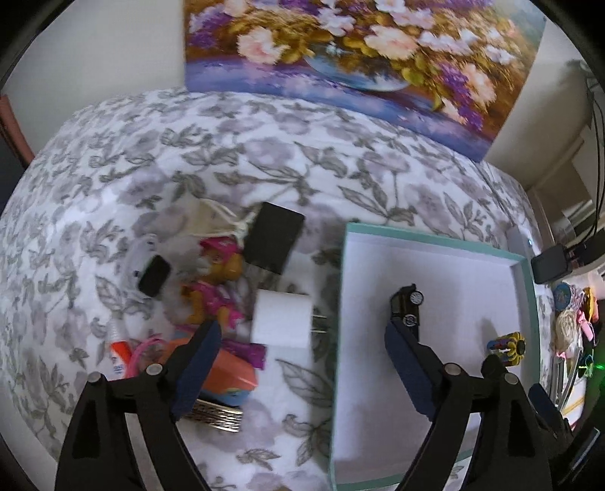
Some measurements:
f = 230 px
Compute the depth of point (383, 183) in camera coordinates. 10 in
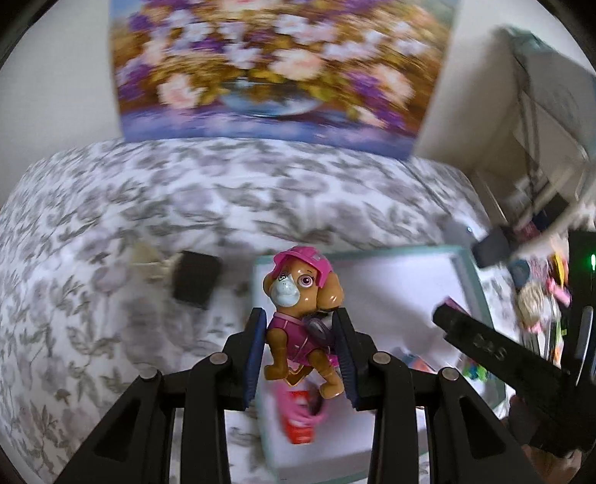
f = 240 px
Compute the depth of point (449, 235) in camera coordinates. 12 in
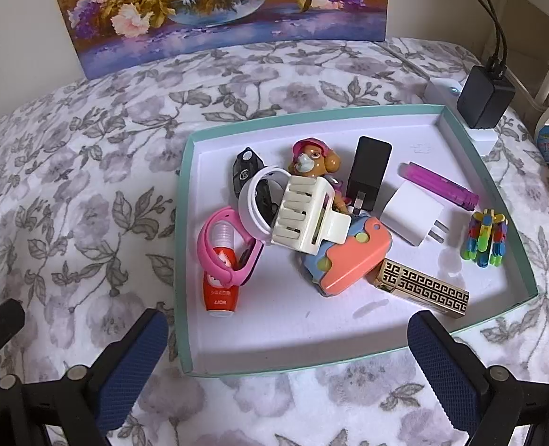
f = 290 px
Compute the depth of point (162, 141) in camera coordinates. 13 in
